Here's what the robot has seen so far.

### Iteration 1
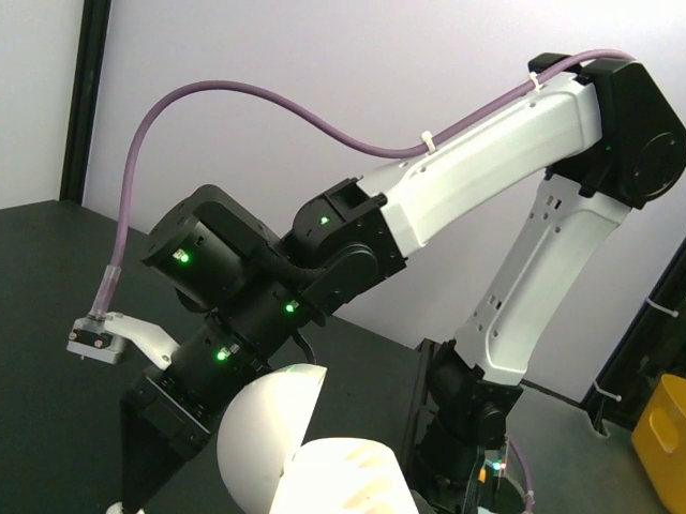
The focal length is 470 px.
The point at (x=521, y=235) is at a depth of 428 mm.
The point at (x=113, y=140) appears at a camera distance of 833 mm.
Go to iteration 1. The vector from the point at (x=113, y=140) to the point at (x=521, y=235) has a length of 730 mm.

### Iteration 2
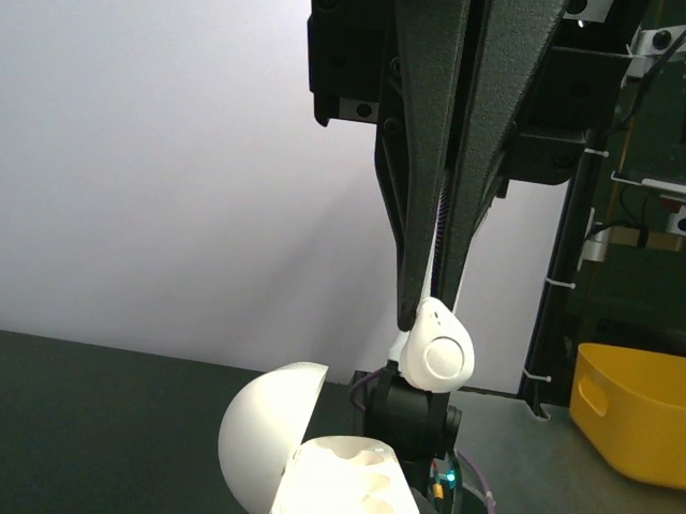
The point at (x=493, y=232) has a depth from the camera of 743 mm.
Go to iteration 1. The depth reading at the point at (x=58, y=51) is 756 mm.

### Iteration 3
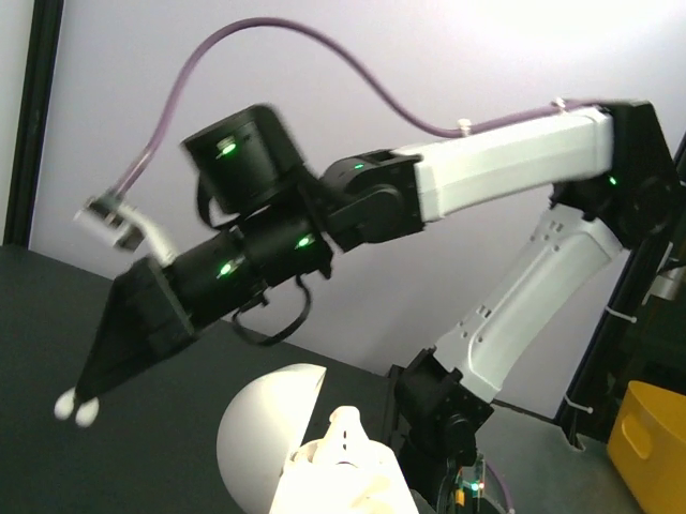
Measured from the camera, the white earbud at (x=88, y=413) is 329 mm away.
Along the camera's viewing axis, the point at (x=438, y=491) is 438 mm out.
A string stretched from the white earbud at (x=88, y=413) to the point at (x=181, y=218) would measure 498 mm.

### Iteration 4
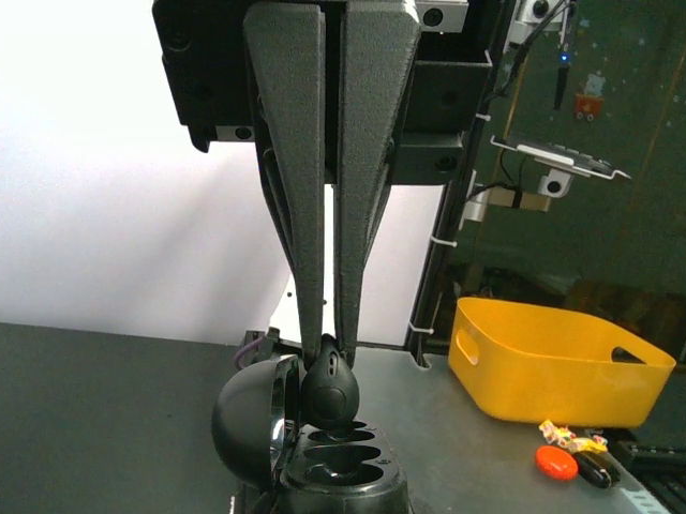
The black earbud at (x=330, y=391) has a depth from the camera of 116 mm.

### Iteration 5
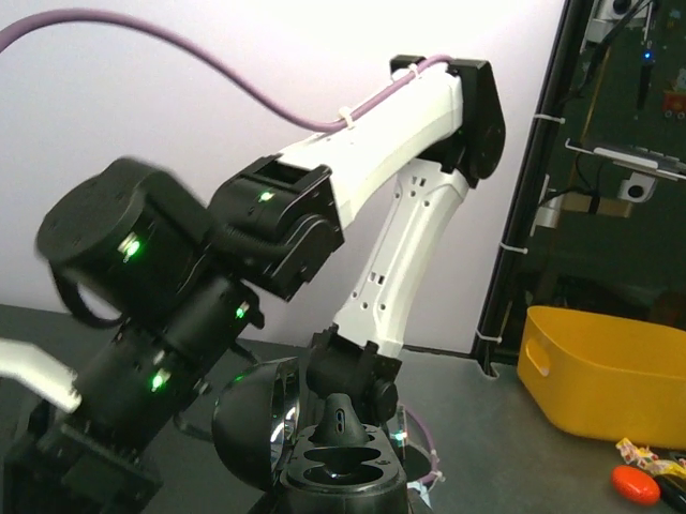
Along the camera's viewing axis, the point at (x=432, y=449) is 537 mm out.
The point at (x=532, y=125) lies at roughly 703 mm from the camera.
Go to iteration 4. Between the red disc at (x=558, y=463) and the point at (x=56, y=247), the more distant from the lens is the point at (x=56, y=247).
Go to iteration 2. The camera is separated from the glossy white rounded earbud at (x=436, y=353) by 106 mm.
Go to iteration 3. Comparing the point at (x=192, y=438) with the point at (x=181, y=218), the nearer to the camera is the point at (x=192, y=438).
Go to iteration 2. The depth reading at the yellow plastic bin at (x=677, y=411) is 535 mm.
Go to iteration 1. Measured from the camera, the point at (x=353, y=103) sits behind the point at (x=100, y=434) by 301 mm.
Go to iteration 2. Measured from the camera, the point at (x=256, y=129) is 705 mm away.
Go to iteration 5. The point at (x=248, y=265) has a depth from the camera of 266 mm.
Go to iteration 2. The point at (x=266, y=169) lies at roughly 715 mm from the camera.
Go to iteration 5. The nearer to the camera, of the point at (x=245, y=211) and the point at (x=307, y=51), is the point at (x=245, y=211).
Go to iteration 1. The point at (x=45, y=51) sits 734 mm from the camera.
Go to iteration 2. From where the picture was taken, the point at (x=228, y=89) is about 697 mm away.
